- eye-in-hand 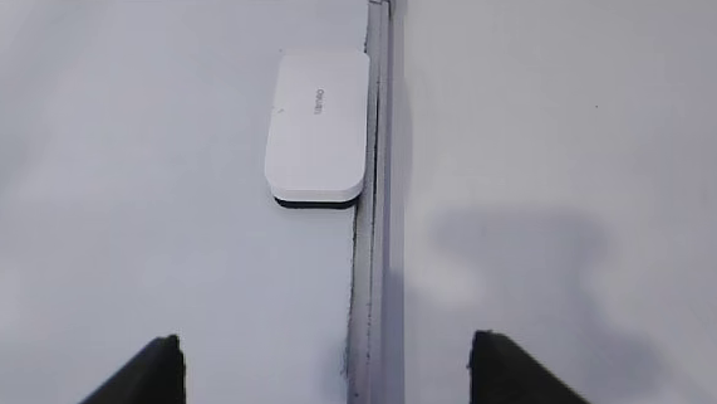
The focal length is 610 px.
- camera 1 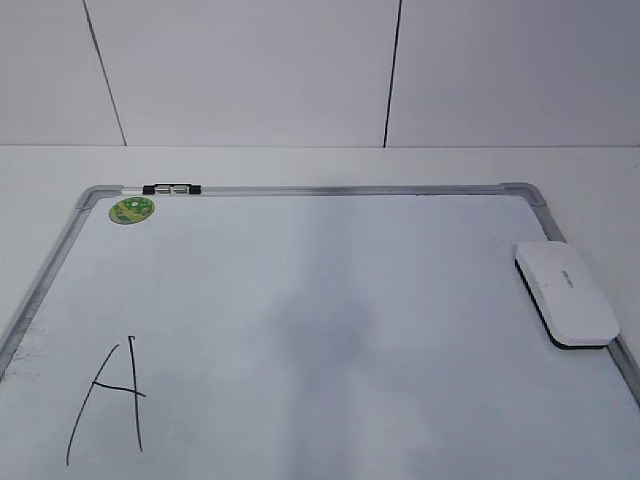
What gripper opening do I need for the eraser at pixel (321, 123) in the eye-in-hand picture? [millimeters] 62 mm
